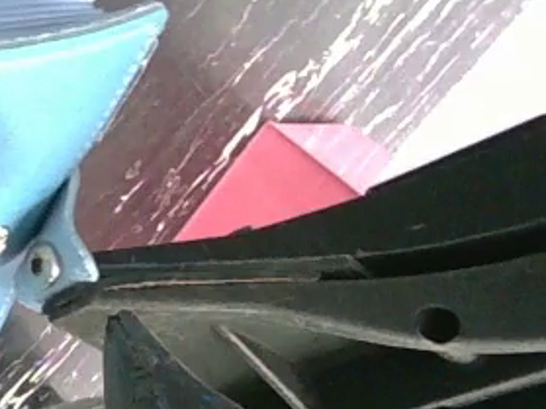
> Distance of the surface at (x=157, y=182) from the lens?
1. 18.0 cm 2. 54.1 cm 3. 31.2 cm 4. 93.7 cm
3
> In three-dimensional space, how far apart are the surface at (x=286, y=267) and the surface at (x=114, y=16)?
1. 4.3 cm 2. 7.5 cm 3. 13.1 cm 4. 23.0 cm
2
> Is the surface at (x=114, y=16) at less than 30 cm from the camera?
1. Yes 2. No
1
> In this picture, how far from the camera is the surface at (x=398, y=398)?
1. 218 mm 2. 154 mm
1
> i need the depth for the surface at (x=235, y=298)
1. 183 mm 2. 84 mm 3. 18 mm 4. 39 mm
1
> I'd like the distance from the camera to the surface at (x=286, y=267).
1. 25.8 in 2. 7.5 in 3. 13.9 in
2
